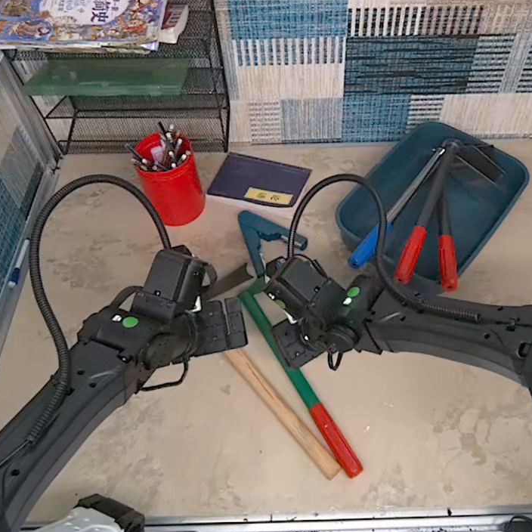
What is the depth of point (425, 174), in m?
1.098
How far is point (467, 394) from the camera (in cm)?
89.5
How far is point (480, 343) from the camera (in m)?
0.535
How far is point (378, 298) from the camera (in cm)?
63.4
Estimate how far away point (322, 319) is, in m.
0.686
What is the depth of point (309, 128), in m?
1.247
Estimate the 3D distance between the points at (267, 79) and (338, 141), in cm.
22.4
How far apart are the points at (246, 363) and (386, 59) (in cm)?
62.6
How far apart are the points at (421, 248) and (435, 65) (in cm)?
39.2
